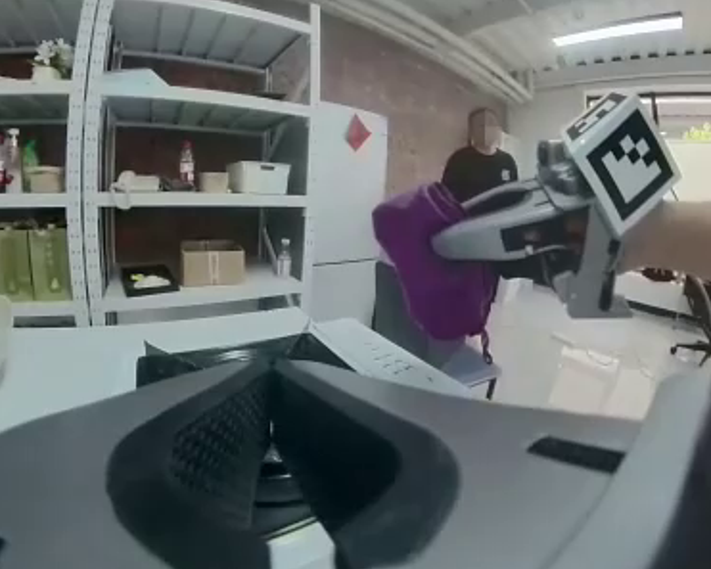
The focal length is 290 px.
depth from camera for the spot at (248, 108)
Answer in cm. 99.8 cm
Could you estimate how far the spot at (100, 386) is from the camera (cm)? 29.3 cm
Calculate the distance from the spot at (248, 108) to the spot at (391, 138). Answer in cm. 177.7 cm
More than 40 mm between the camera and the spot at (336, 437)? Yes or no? Yes
